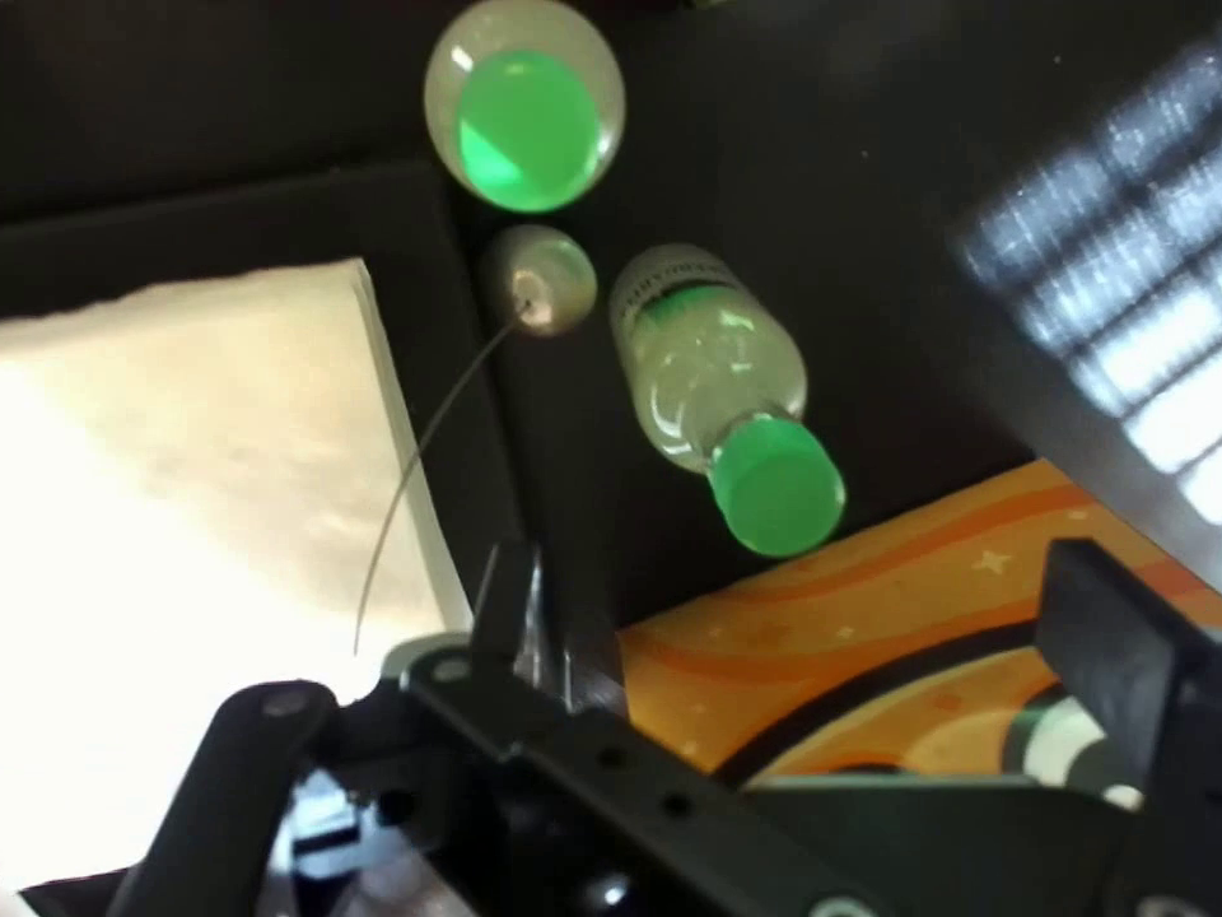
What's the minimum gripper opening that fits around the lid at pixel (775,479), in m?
0.025 m.
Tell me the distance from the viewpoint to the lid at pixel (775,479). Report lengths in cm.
19.6 cm.
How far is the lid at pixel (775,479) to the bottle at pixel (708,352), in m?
0.060 m.
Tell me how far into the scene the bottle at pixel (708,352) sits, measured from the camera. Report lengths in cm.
24.5 cm.
